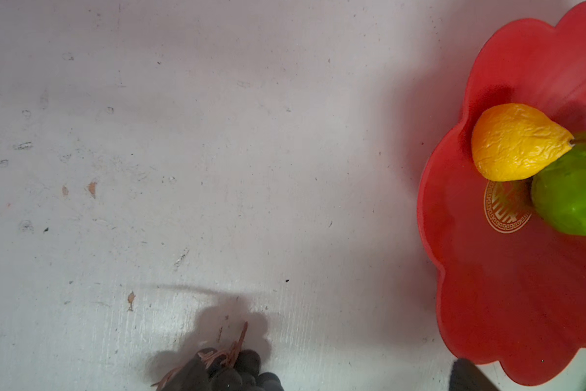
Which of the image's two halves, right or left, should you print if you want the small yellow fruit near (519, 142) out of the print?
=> left
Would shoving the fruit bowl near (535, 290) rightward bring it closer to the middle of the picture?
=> no
